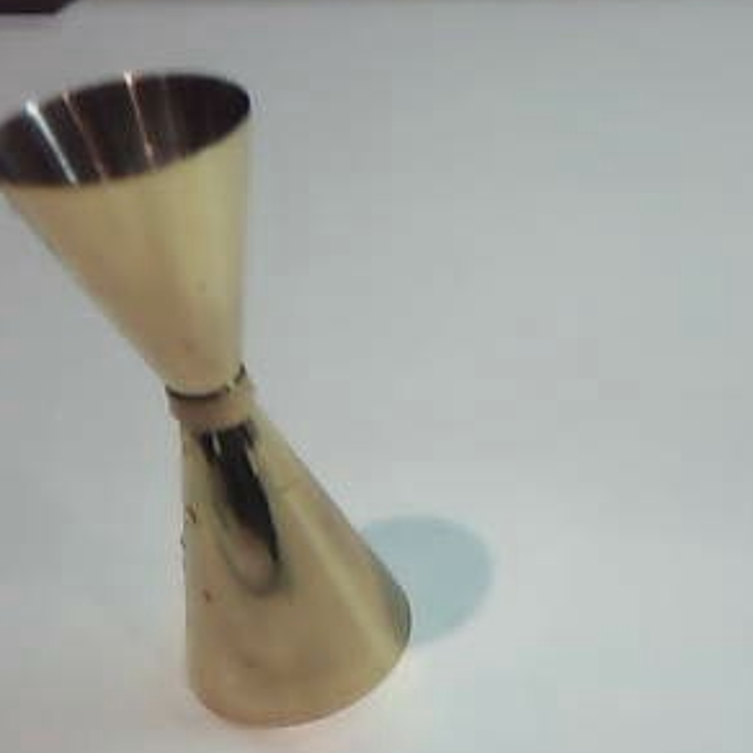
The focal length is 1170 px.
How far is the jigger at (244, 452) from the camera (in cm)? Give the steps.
Real span ≈ 12.8 cm
Endpoints: (95, 87), (347, 702)
Span in the image = √((347 − 95)² + (702 − 87)²) = 665 px
Distance from the camera = focal length × real span / span in the image = 1170 × 12.8 / 665 = 22.5 cm
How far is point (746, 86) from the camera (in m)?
0.46
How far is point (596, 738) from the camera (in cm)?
24.0
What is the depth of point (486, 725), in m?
0.24
